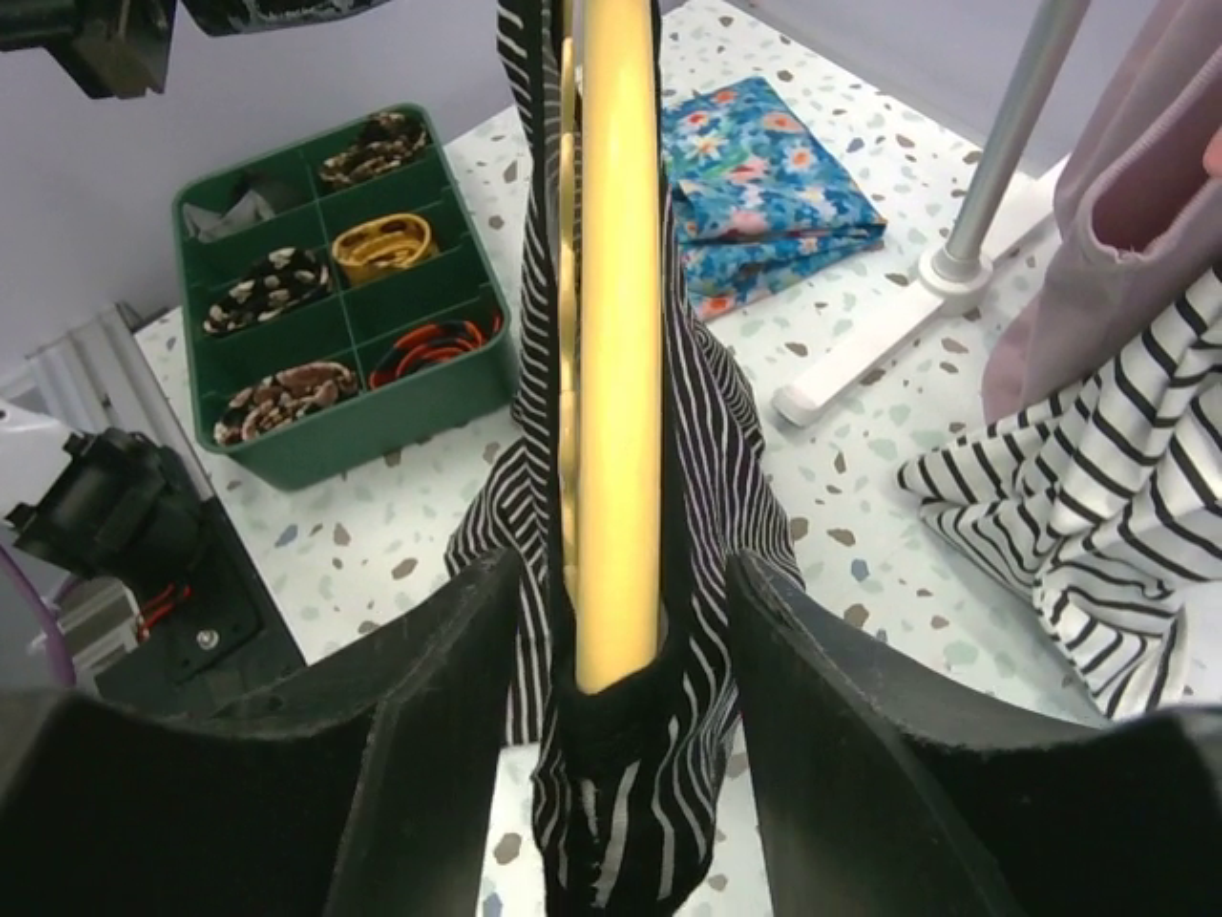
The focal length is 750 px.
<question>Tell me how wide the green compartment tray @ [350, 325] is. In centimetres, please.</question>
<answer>23.7 centimetres.</answer>
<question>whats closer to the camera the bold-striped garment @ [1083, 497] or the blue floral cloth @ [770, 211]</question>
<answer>The bold-striped garment.</answer>
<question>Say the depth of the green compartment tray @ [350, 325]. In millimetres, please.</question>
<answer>575 millimetres.</answer>
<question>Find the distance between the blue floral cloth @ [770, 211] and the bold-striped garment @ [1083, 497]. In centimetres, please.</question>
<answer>32.8 centimetres.</answer>
